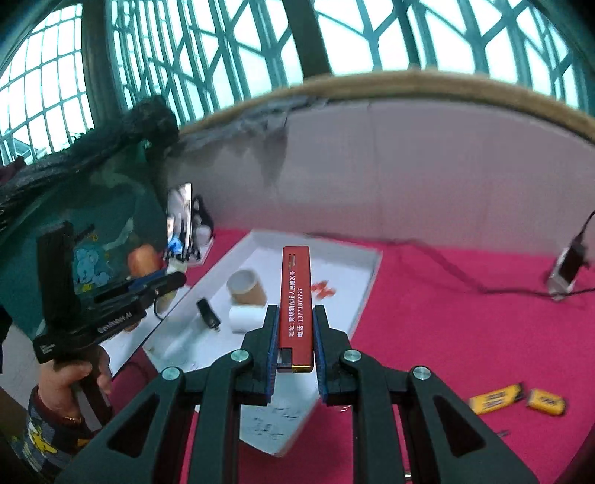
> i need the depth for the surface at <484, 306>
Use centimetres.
23.6 centimetres.
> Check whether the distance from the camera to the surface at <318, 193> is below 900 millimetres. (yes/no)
Yes.
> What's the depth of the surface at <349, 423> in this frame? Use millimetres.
184 millimetres.
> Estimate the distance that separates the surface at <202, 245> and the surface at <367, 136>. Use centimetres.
41.8 centimetres.
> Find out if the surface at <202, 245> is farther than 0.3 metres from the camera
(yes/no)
Yes.
